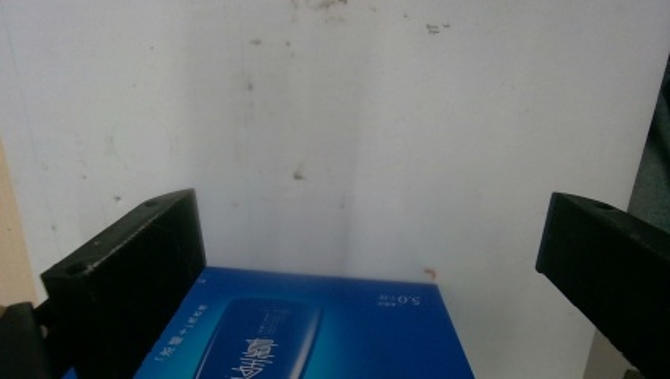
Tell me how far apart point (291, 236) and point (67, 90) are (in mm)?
208

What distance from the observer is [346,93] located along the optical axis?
253 mm

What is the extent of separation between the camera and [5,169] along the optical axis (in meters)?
0.284

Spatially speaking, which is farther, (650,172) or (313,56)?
(650,172)

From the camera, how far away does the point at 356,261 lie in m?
0.287

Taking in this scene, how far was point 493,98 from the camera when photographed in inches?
9.76

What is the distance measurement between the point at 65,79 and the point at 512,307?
404 mm

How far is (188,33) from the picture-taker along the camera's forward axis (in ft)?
0.816

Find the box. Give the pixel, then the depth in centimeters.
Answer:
(316, 332), 21.8 centimeters

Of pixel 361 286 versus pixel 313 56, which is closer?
pixel 313 56

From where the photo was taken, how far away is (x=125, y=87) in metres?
0.261

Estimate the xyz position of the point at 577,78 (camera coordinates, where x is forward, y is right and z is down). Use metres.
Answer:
(0.241, 0.172, -0.079)

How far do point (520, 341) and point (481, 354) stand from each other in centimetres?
3.5

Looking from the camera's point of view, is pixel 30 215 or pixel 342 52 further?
pixel 30 215

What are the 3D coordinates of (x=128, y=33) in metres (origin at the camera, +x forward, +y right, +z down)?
(0.251, -0.153, -0.115)

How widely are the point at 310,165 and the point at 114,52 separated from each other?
0.554ft

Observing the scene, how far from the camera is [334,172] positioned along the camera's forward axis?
0.269 metres

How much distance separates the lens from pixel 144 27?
0.818 feet
